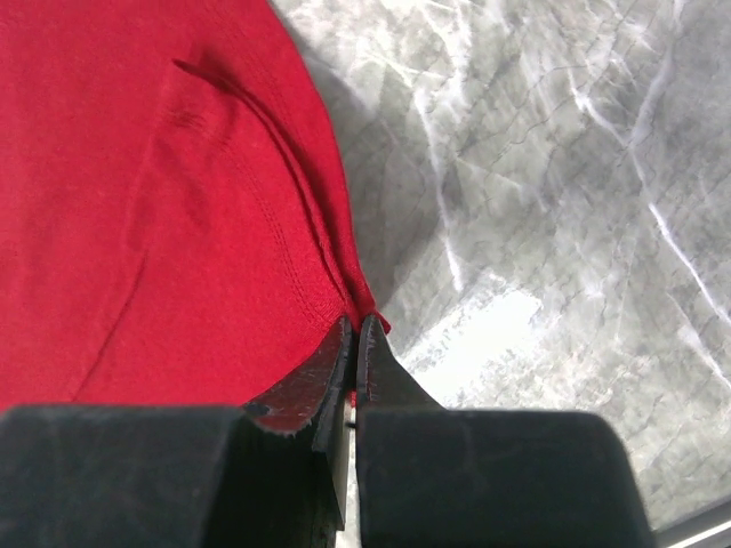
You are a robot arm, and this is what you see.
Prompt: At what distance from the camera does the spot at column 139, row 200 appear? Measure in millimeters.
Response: 226 mm

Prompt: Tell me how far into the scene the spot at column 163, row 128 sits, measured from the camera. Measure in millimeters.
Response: 209 mm

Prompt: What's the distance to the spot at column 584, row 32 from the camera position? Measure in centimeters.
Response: 15.0 cm

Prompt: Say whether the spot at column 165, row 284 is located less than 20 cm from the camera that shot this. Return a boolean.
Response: False

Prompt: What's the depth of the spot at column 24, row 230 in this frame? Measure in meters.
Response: 0.264 m

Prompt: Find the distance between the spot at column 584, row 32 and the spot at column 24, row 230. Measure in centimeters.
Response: 30.6 cm

